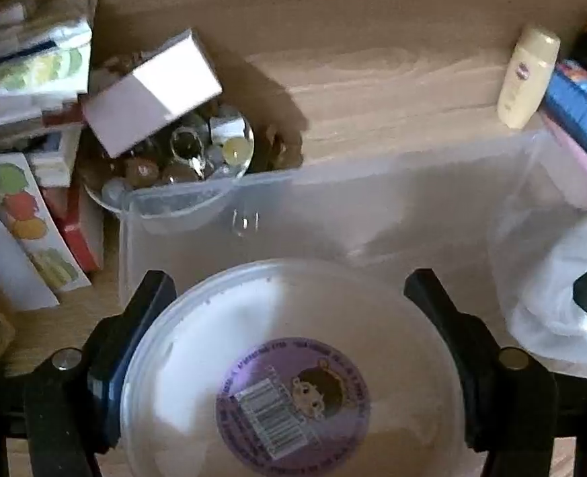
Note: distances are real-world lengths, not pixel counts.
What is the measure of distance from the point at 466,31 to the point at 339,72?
0.12 meters

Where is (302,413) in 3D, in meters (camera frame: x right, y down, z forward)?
(0.002, 0.035, 0.076)

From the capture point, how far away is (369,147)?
331 millimetres

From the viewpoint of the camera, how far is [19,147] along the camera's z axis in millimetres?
159

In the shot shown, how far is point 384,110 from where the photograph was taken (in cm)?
33.9

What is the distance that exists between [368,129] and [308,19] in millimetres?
118

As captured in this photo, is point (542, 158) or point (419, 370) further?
point (542, 158)

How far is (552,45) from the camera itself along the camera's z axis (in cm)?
27.4

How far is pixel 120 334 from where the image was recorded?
79 mm

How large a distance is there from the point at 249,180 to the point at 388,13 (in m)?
0.18

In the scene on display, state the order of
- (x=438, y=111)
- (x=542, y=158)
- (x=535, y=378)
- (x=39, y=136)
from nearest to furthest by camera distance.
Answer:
(x=535, y=378)
(x=39, y=136)
(x=542, y=158)
(x=438, y=111)

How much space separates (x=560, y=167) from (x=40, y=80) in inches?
13.38

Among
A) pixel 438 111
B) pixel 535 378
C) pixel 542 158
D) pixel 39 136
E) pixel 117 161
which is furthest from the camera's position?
pixel 438 111

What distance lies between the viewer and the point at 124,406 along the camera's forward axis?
0.07 metres

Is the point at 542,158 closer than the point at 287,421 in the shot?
No

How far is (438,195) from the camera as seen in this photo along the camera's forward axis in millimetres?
250

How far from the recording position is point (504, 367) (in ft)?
0.24

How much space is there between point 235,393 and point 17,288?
19.2 cm

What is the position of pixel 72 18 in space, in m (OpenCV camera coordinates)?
(-0.111, -0.104, 0.162)

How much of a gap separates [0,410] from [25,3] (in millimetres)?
191

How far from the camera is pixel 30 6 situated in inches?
6.18

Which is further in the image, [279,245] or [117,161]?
[279,245]

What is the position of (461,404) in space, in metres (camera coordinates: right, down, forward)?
(0.032, 0.033, 0.071)
